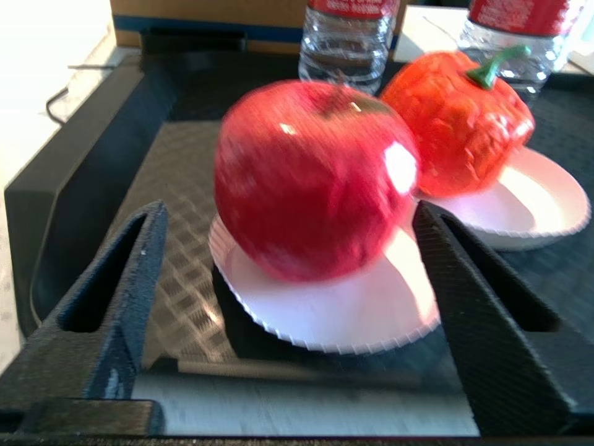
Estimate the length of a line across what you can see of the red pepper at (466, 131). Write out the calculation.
Actual size ≈ 7.4 cm
Edge pixels: (433, 52), (490, 186)
Size in pixels = √((490 − 433)² + (186 − 52)²) = 146 px
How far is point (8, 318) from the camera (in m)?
0.159
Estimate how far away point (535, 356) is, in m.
0.067
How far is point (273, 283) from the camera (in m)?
0.165
